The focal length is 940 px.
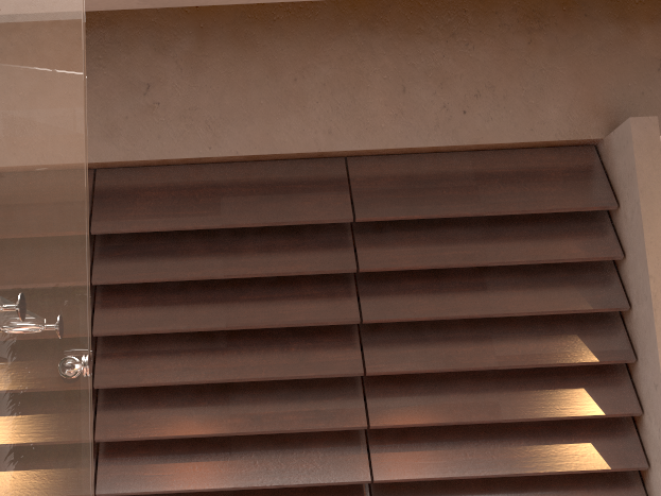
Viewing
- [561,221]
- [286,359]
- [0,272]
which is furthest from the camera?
[561,221]

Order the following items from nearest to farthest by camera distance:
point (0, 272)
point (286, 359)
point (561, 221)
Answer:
point (0, 272) < point (286, 359) < point (561, 221)

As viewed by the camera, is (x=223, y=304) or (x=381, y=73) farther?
(x=381, y=73)

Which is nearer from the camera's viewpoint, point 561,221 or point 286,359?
point 286,359

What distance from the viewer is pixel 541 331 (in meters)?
3.55

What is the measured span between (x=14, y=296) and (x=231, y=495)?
2266mm

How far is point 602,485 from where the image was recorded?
3467 millimetres

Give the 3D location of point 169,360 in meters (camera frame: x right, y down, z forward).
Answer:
(-0.59, 0.41, 3.40)

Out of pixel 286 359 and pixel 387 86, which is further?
pixel 387 86

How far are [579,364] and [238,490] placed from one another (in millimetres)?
1316

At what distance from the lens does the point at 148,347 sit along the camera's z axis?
3431mm

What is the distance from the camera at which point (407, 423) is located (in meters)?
3.38

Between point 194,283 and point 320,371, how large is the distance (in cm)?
58

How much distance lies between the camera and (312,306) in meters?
3.47

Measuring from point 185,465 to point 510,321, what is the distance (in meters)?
1.32

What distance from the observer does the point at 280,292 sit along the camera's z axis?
3503mm

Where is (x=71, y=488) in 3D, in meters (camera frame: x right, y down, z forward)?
(-0.45, 0.41, 1.59)

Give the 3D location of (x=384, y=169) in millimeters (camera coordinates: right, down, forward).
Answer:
(207, -303, 3677)

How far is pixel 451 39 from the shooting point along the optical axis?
12.3ft

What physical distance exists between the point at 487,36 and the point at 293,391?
158cm

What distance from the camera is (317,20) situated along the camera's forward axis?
372cm

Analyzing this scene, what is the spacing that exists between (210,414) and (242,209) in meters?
0.77

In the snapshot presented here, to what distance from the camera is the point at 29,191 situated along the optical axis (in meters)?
1.38
